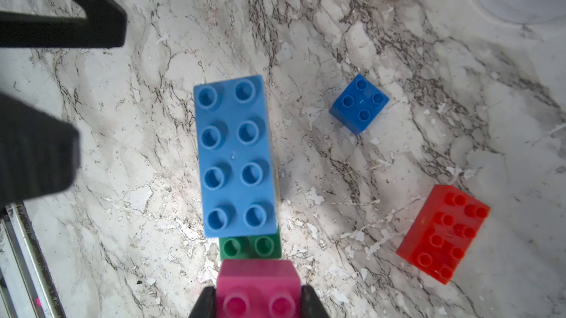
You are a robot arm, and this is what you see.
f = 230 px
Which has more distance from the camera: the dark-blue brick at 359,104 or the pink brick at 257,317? Looking at the pink brick at 257,317 and the dark-blue brick at 359,104, the one further back is the dark-blue brick.
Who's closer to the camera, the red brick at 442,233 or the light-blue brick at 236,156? Between the red brick at 442,233 and the light-blue brick at 236,156, the one that comes first in depth is the light-blue brick.
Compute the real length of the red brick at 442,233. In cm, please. Along its longest axis, the red brick at 442,233 measures 6 centimetres.
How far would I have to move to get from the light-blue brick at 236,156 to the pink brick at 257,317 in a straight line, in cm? Between the light-blue brick at 236,156 and the pink brick at 257,317, the distance is 6 centimetres.
